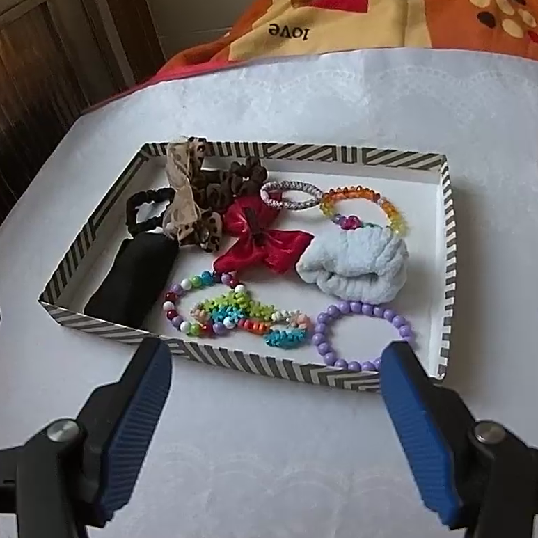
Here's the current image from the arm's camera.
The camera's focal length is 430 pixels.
width check, the pale blue scrunchie vs 11 cm: is it wider Nope.
What's your best estimate of how long the pale blue scrunchie is? 8.0 cm.
How far are the pale blue scrunchie at (x=354, y=265) and the red bow at (x=277, y=249) from each other? 6.7 cm.
